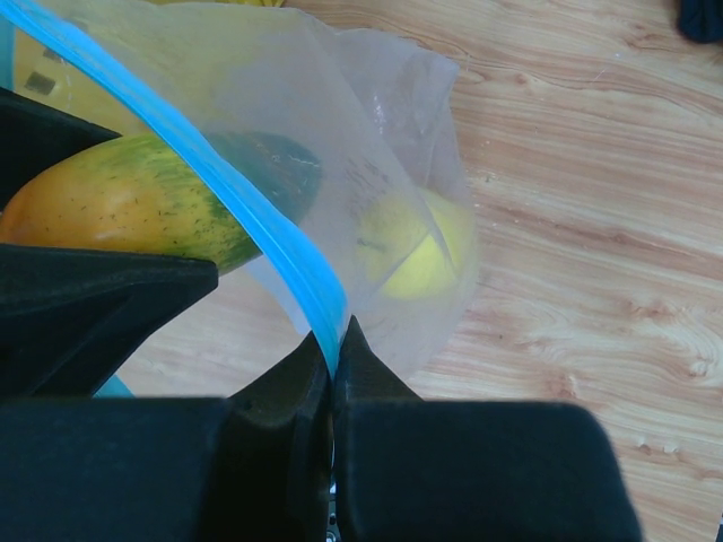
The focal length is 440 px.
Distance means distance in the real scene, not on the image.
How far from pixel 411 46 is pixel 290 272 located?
33.2cm

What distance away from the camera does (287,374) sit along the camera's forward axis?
0.09 m

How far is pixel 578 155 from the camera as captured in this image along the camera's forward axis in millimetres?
373

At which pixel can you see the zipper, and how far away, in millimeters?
(227, 192), 99 millimeters

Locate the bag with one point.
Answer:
(384,136)

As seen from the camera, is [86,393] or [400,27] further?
[400,27]

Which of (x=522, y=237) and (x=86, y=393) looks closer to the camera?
(x=86, y=393)

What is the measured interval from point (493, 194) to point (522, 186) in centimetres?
2.6

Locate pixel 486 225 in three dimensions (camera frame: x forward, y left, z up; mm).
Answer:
(378, -110, 37)

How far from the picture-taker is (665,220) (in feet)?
1.23

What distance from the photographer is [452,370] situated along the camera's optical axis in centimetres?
38.4

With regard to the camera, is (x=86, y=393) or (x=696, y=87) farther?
(x=696, y=87)

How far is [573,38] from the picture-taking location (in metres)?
0.37

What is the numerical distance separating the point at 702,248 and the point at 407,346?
267mm

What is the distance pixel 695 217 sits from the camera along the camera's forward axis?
37.2 centimetres

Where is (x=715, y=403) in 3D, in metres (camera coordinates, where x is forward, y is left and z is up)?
(0.378, -0.311, -0.118)

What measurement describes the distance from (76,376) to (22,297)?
0.162 feet

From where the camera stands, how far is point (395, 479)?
30 millimetres

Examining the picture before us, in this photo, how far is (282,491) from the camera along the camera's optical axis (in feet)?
0.18

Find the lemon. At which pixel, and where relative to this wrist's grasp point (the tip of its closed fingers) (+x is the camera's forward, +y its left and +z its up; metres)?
[418,254], offset (0.194, -0.053, 0.030)
